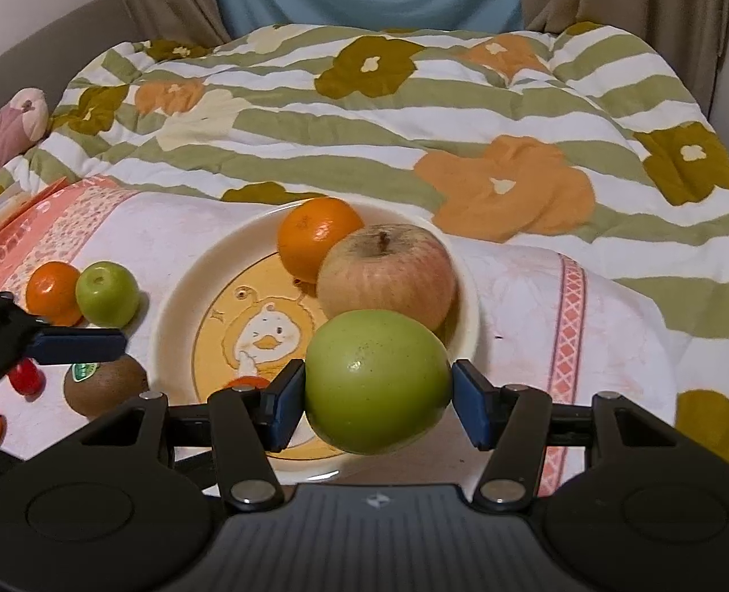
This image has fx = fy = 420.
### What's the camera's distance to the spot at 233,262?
~30.1 cm.

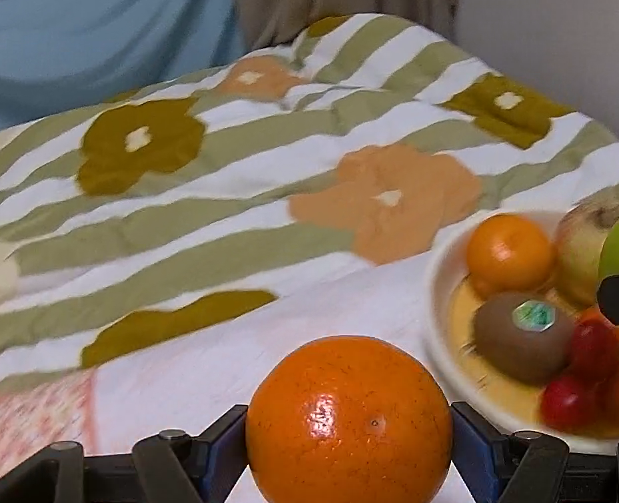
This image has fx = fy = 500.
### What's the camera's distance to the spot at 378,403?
~12.0 cm.

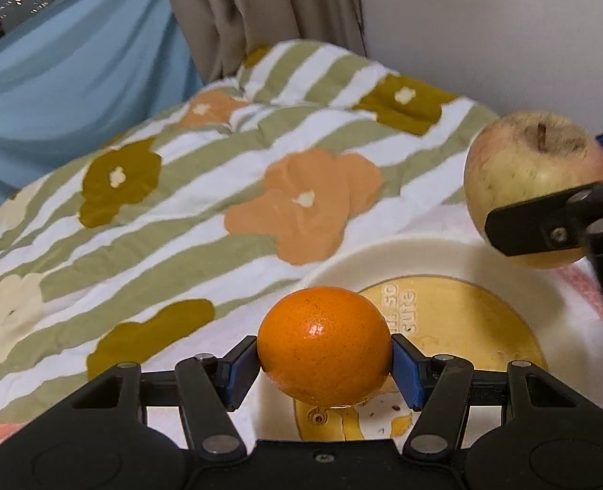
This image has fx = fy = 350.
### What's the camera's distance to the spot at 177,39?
~108.7 cm.

